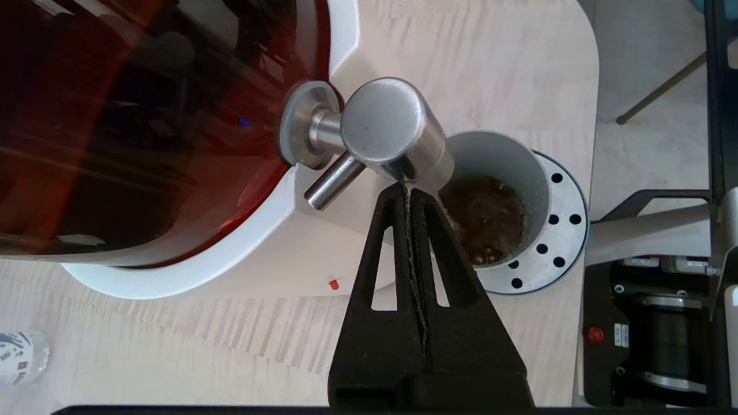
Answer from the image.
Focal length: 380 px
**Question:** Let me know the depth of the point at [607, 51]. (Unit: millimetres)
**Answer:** 1023 millimetres

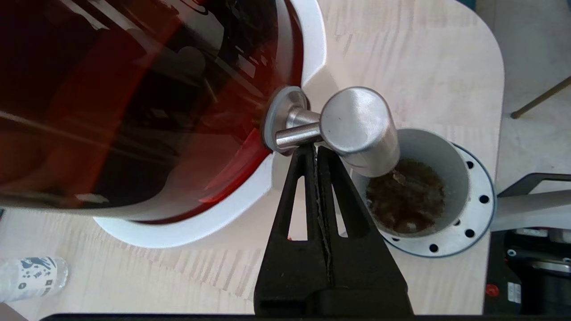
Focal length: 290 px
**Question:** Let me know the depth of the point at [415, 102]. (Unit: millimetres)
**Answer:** 378 millimetres

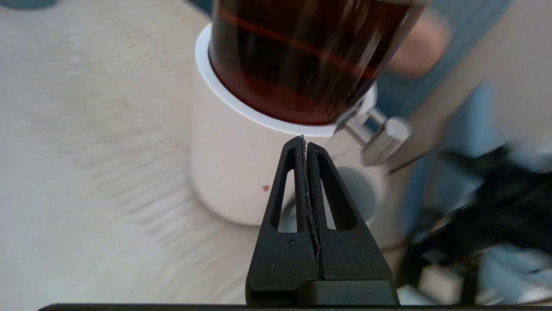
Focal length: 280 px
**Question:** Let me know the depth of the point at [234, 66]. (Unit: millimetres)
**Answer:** 251 millimetres

